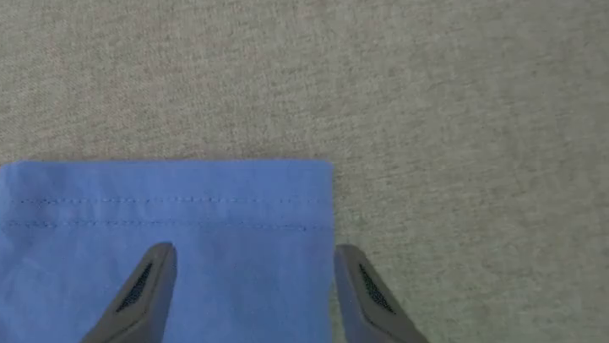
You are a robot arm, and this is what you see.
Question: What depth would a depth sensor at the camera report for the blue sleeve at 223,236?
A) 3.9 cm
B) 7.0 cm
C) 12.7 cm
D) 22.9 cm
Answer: C

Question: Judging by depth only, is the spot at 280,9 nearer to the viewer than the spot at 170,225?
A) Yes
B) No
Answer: B

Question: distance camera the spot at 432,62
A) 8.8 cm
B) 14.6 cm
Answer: B

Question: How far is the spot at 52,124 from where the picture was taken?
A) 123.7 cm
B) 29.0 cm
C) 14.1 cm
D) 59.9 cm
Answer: C

